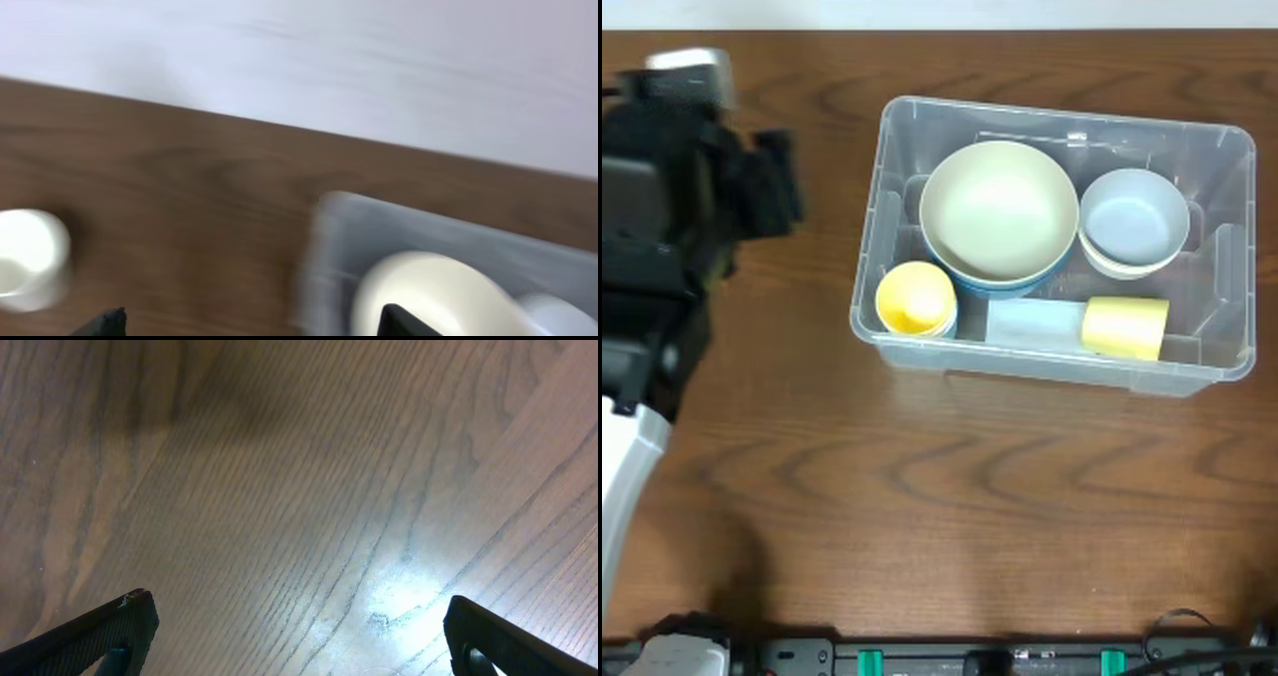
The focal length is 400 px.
forward fingertip travel left to the container located at [329, 270] ... 18cm.
the container located at [329, 270] horizontal side vs hand ... Right.
fingertip approach offset of the white cup located at [8, 261] ... 21cm.
